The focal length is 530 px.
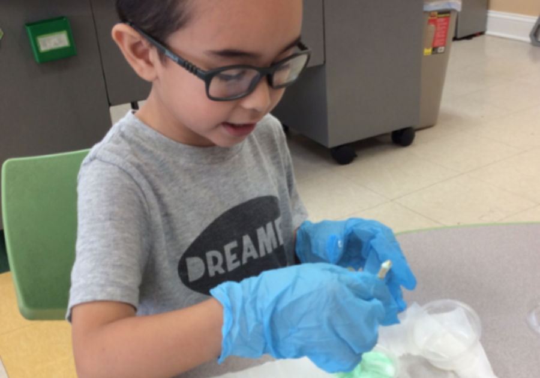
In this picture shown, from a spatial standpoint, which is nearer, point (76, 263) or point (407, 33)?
point (76, 263)

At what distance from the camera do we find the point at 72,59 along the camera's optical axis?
1580 mm

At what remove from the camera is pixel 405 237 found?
0.84 meters

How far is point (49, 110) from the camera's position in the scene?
161 centimetres

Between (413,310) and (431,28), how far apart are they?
2.02 metres

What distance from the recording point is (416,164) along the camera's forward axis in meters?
2.33

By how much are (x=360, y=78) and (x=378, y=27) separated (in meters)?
0.21

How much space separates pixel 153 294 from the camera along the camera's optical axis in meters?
0.75

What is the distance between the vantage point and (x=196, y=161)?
77 cm

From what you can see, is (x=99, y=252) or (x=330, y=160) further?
(x=330, y=160)

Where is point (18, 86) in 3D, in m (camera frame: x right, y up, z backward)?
(-0.74, 0.30, -1.55)

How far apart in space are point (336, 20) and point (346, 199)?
703 mm

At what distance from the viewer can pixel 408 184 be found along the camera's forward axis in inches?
85.3

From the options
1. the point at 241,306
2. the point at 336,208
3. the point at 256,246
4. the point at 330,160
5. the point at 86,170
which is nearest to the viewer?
the point at 241,306

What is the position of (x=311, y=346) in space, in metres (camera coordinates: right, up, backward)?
(0.04, -0.16, -0.54)

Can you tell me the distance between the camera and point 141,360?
21.6 inches

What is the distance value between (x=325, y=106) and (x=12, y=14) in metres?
1.21

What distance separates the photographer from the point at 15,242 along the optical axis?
0.76m

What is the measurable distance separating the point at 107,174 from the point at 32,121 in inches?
43.7

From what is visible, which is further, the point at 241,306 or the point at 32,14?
the point at 32,14

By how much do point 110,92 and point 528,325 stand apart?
1.40m

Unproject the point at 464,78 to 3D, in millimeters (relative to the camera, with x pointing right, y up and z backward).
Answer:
(1222, 693, -3320)

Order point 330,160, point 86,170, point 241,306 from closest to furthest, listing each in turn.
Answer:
point 241,306 < point 86,170 < point 330,160
